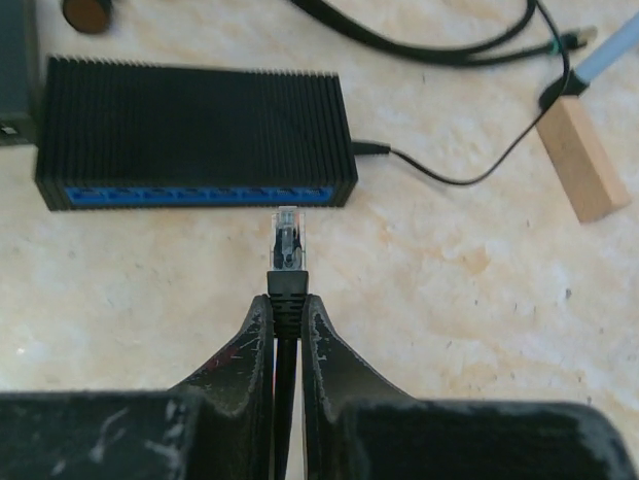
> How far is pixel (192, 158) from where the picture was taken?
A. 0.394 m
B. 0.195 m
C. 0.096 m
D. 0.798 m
B. 0.195 m
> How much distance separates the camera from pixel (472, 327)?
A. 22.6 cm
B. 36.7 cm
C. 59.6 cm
A. 22.6 cm
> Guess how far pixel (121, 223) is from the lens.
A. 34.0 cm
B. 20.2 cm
B. 20.2 cm
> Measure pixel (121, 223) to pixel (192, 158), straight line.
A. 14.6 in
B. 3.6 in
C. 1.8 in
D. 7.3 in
C. 1.8 in
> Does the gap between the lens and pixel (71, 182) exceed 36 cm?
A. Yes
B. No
B. No
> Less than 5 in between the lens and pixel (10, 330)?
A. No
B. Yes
A. No
